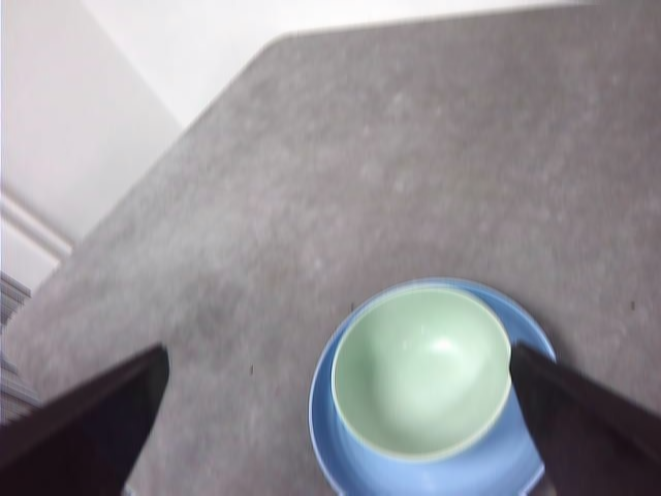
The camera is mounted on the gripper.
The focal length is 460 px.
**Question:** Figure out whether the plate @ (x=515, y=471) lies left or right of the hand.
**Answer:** right

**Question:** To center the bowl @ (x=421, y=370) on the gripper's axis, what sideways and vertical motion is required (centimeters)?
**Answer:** 7.0 to the right, then 16.9 down

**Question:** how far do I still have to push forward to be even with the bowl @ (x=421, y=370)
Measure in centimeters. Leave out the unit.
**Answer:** 22.7

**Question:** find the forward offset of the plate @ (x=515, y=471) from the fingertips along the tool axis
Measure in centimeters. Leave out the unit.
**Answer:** 14.1

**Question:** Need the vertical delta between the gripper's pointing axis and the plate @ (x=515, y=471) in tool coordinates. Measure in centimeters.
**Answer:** 19.1 down

